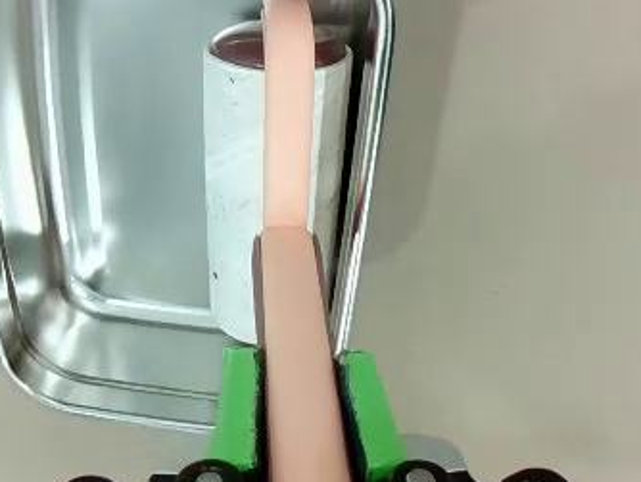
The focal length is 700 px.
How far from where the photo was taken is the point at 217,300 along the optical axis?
0.228m

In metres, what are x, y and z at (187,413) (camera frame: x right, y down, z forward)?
(-0.050, 0.065, 0.254)

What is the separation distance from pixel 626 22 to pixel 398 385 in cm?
18.4

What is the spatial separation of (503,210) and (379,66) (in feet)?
0.366

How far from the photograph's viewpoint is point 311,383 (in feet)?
0.436

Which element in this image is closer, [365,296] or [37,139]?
[37,139]

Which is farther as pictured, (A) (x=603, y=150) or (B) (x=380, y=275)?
(B) (x=380, y=275)

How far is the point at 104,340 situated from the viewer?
0.275 m

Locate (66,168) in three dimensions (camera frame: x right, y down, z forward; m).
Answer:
(-0.097, -0.028, 0.253)

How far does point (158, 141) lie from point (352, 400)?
0.152 meters

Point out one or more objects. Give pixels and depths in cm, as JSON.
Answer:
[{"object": "pan", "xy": [66, 135], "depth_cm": 24.6}, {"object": "roll", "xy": [242, 183], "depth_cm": 20.1}]

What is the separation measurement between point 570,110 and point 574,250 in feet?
0.202

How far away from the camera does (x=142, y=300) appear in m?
0.287

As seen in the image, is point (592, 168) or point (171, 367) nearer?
point (592, 168)

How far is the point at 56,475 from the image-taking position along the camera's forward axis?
0.368m

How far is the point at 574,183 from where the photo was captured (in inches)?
9.88

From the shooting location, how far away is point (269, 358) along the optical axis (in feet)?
0.460

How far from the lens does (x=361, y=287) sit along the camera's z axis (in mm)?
282
